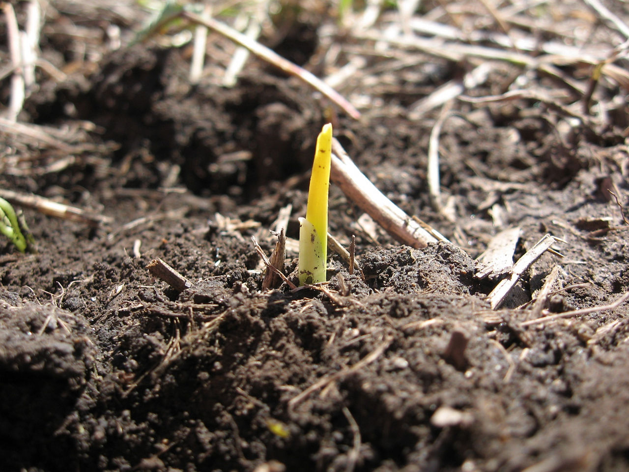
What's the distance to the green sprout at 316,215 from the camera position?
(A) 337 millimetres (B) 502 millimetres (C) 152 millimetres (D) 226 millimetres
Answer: (C) 152 millimetres
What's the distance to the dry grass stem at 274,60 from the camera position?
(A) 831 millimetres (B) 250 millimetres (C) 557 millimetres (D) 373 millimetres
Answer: (B) 250 millimetres
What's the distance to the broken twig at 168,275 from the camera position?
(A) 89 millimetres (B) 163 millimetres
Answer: (B) 163 millimetres
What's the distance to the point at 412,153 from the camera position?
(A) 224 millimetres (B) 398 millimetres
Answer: (A) 224 millimetres
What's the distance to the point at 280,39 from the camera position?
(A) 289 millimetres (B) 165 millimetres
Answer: (A) 289 millimetres
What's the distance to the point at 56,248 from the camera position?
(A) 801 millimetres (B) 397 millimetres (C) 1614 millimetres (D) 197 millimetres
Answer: (D) 197 millimetres
